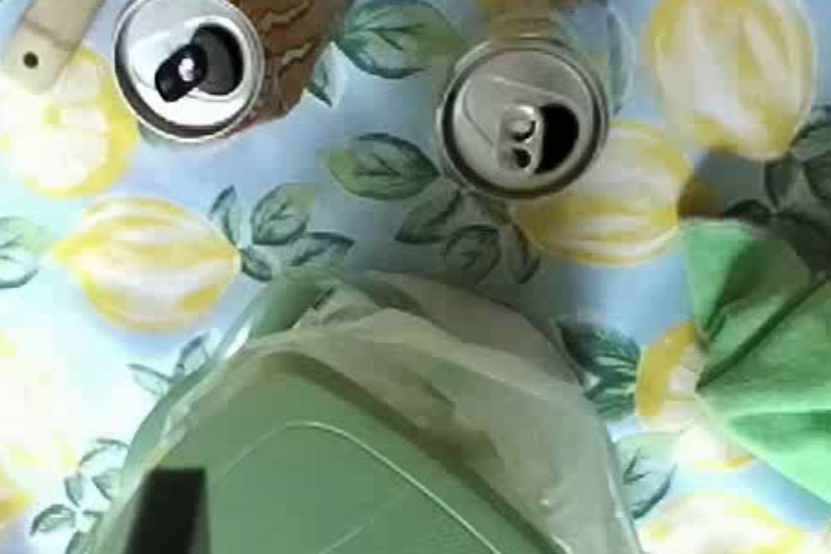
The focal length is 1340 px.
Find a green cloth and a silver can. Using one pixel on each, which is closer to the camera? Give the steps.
Green cloth: pixel (804, 385), depth ≈ 57.3 cm
Silver can: pixel (522, 108), depth ≈ 43.7 cm
Compare the depths: 43.7 < 57.3
Closer to the camera: silver can
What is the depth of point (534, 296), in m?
0.62
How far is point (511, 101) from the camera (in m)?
0.44
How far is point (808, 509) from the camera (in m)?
0.64
